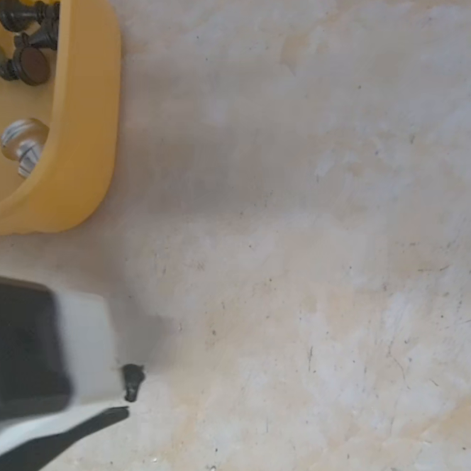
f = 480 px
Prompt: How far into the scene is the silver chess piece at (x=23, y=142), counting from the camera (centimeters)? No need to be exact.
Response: 27

